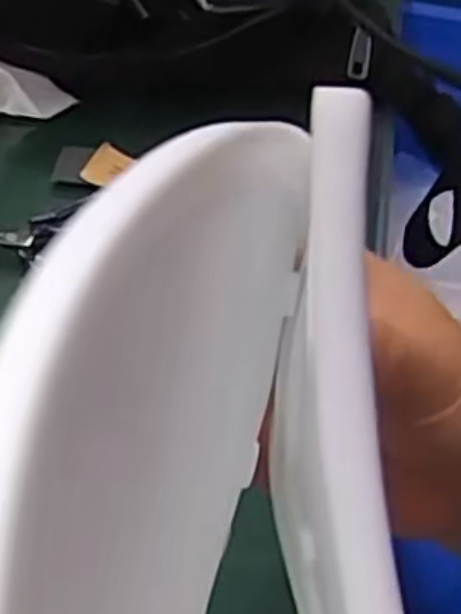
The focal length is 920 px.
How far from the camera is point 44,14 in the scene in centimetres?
50.9

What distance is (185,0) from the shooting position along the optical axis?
523 millimetres

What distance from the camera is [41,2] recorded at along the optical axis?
51.1 centimetres

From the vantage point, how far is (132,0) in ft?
1.73

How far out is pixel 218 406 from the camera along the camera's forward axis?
152 millimetres

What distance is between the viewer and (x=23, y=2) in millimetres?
506

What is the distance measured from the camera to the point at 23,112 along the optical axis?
521 millimetres

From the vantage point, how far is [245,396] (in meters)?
0.15

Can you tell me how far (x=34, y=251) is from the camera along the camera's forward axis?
44.2cm
